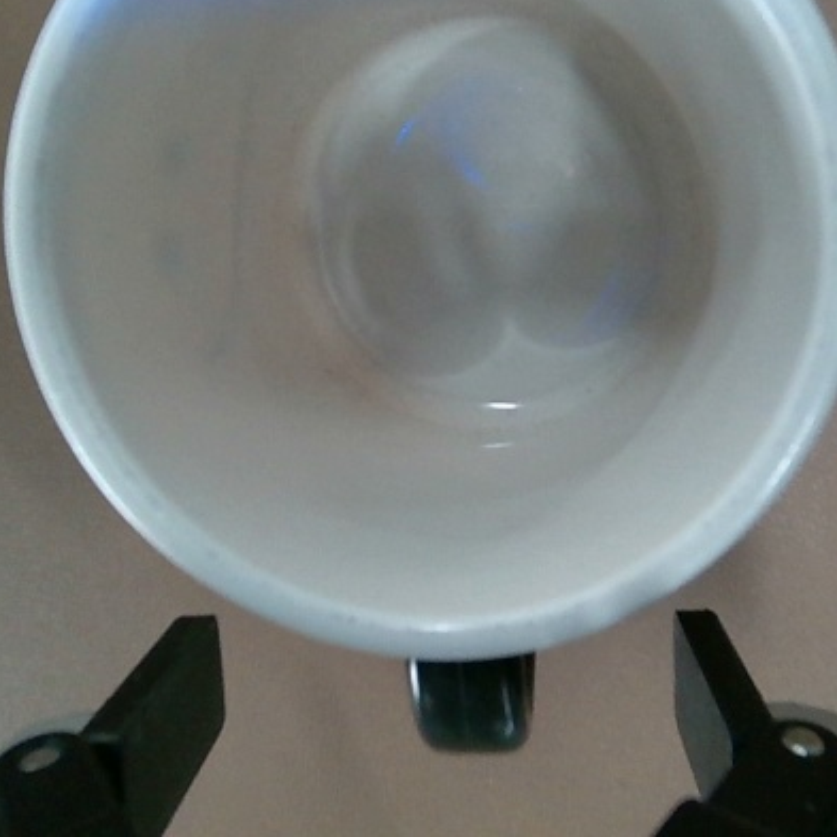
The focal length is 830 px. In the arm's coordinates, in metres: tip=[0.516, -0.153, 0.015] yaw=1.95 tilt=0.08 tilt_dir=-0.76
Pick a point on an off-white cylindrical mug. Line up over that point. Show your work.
Off-white cylindrical mug: at (433, 220)
Where the gripper would land: (449, 629)
Offset right in the picture ≈ -0.005 m
Offset up in the picture ≈ 0.081 m
Picture right, in the arm's axes = (cos(yaw), sin(yaw)) = (cos(1.95), sin(1.95)) = (-0.370, 0.929)
Picture up, in the arm's axes = (-sin(yaw), cos(yaw)) = (-0.929, -0.370)
Move = offset right × picture right + offset up × picture up = -0.005 × (-0.370, 0.929) + 0.081 × (-0.929, -0.370) = (-0.073, -0.035) m
New position = tip + move = (0.516, -0.153) + (-0.073, -0.035) = (0.443, -0.188) m
Length of the move = √((-0.073)² + (-0.035)²) = 0.081 m
Lined up before the move (within 0.02 m)? 0.081 ≥ 0.02, so no
